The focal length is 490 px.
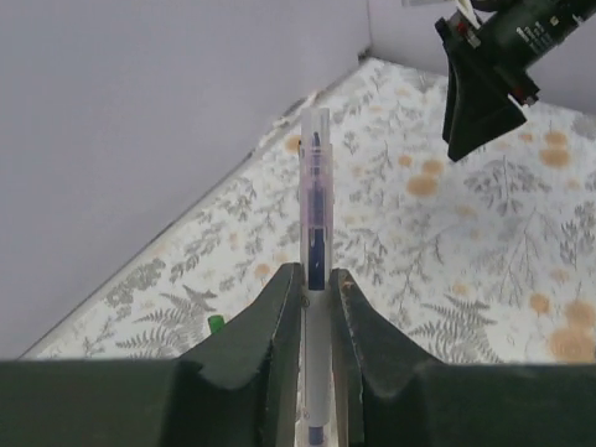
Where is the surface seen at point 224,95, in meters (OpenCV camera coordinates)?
(-0.101, -0.178, 0.679)

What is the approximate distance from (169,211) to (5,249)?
0.207 metres

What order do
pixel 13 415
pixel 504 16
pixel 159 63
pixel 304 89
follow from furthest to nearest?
pixel 304 89 > pixel 159 63 > pixel 504 16 > pixel 13 415

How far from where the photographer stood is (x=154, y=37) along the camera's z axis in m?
0.562

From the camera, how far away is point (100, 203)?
588 mm

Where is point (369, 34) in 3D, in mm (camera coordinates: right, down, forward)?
(132, -347, 879)

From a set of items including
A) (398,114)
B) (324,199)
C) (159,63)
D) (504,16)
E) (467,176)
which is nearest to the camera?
(324,199)

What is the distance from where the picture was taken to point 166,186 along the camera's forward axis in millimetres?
656

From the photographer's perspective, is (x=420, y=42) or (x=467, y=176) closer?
(x=467, y=176)

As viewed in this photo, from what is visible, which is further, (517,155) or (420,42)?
(420,42)

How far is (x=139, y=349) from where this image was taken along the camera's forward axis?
53.2cm

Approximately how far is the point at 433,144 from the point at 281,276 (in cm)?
59.3

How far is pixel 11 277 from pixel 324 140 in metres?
0.508

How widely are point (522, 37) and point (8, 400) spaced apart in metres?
0.437

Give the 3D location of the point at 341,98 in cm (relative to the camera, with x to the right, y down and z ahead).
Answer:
(7.1, -20.4, 78.8)

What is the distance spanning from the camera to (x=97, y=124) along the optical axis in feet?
1.797

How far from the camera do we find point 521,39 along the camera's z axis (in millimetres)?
384

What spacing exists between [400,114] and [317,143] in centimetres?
62.3

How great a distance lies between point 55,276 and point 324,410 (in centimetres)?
50.3

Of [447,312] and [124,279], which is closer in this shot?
[447,312]

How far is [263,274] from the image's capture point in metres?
0.573

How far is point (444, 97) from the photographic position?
0.747 m

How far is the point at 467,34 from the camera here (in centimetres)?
39.0
